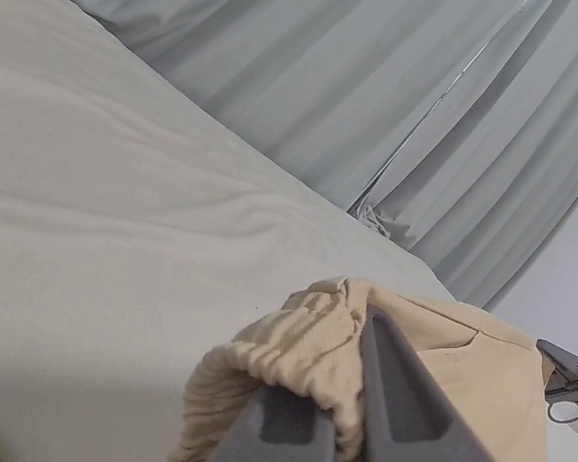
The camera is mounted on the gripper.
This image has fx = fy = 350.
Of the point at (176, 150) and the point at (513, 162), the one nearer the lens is the point at (176, 150).
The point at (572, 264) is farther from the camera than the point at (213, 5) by 889 mm.
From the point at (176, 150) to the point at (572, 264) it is 2191 mm.
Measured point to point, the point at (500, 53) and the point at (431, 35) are 352 mm apart.
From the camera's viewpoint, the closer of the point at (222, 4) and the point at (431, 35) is the point at (222, 4).
